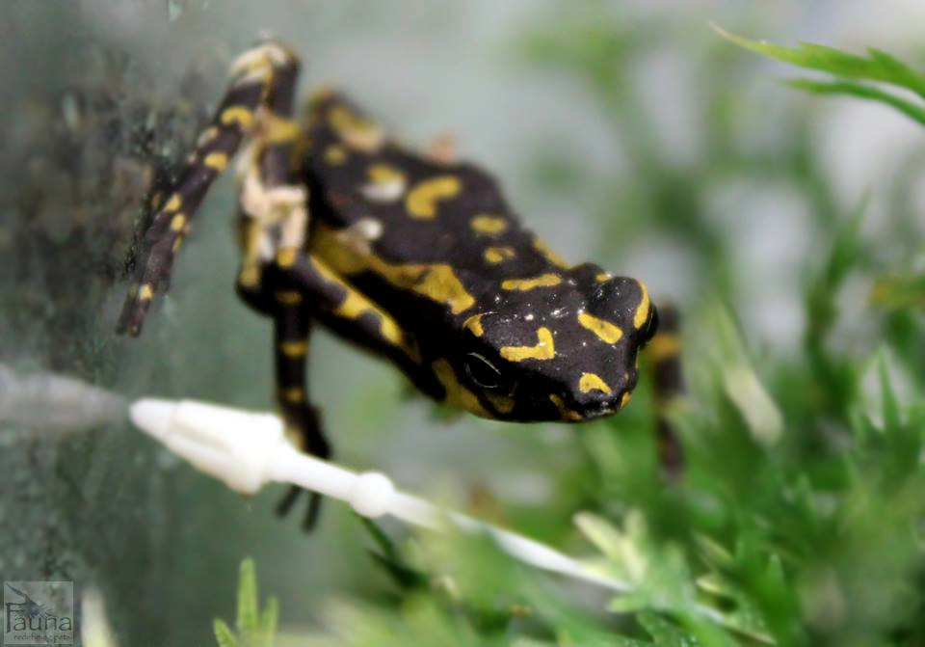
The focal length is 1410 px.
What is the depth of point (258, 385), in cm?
9.5
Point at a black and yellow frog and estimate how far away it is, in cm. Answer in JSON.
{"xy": [398, 262], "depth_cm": 8.4}
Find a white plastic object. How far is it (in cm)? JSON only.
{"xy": [278, 461], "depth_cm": 7.0}
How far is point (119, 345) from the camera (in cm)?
7.0
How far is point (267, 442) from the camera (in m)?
0.070
